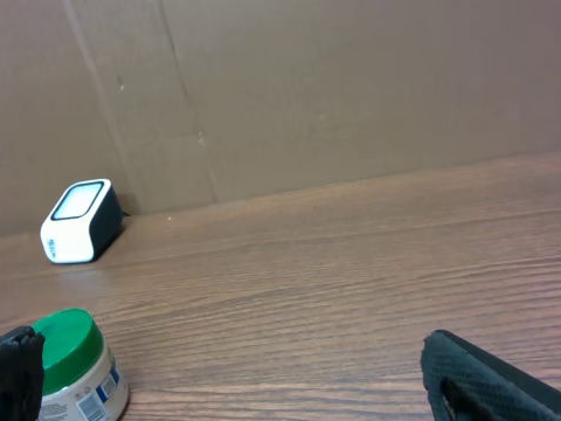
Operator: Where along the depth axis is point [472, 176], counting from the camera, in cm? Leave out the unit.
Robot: 57.2
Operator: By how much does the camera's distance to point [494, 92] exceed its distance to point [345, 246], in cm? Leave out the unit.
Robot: 9.7
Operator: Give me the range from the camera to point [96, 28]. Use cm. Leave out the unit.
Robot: 53.7
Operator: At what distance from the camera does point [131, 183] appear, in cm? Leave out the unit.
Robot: 65.1
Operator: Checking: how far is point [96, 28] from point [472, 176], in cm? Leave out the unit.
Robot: 59.3
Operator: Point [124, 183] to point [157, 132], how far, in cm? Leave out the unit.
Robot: 11.8
